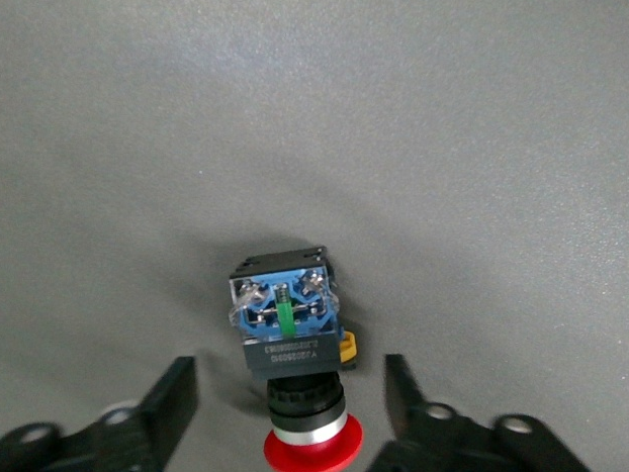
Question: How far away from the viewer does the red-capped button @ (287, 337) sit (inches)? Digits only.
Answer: 5.2

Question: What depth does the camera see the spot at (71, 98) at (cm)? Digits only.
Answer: 14.6

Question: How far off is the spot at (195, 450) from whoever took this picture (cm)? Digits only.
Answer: 17.7

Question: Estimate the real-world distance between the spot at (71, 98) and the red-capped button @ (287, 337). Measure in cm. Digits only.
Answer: 11.9

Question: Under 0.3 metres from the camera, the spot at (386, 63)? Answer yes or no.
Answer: yes

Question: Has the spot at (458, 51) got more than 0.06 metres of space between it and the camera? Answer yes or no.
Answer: yes

